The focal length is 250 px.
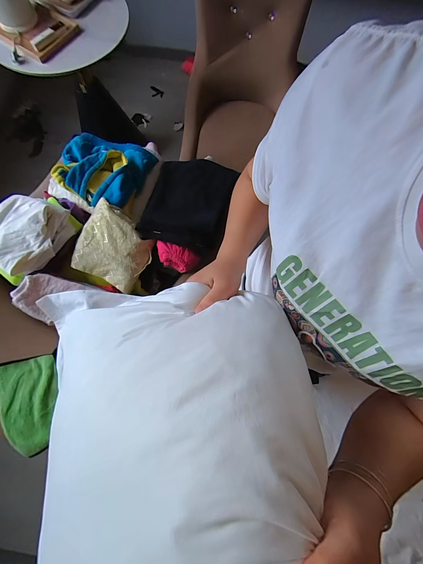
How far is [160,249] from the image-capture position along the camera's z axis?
2.504 feet

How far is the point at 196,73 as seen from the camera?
3.541ft

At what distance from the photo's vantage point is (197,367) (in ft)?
0.77

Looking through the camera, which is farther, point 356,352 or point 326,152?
point 356,352

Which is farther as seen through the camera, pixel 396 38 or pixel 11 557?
pixel 11 557

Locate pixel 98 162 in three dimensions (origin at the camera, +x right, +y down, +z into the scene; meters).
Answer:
(-0.355, -0.374, 0.785)

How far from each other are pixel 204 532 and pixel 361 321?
0.720ft

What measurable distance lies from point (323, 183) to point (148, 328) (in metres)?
0.23

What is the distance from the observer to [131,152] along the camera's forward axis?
0.83 meters

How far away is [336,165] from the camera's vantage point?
21.0 cm

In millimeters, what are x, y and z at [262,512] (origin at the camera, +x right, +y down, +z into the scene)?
(35, 159, 172)

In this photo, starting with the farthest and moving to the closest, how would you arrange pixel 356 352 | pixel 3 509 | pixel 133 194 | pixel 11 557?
1. pixel 3 509
2. pixel 11 557
3. pixel 133 194
4. pixel 356 352

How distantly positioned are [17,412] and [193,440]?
47.3 cm

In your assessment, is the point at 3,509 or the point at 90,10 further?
the point at 3,509

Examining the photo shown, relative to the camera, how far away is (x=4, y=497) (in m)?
1.20

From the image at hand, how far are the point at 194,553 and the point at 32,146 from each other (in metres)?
2.09

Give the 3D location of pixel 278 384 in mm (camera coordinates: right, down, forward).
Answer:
(61, 93, 227)

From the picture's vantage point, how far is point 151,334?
0.892 feet

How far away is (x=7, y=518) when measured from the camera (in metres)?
1.14

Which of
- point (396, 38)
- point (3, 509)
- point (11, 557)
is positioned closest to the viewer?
point (396, 38)

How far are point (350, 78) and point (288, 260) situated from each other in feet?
0.52

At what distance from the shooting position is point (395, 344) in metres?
0.23

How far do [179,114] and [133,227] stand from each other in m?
1.30
